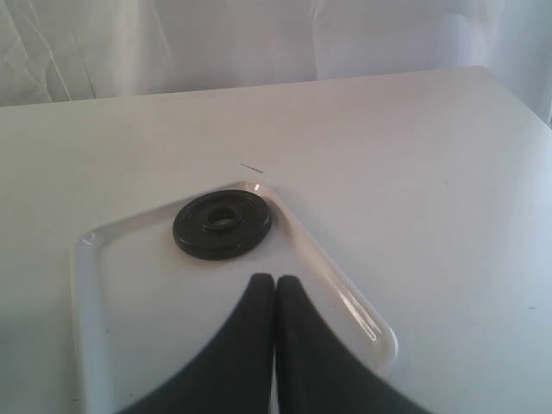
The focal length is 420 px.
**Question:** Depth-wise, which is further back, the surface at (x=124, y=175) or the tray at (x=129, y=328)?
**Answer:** surface at (x=124, y=175)

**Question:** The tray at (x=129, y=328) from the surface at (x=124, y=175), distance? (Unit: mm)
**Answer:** 243

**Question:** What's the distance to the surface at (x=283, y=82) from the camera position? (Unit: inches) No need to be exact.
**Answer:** 28

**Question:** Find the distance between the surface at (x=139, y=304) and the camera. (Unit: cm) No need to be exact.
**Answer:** 35

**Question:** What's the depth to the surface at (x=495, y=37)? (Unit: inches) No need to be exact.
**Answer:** 26

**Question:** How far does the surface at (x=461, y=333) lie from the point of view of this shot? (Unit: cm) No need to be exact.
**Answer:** 29

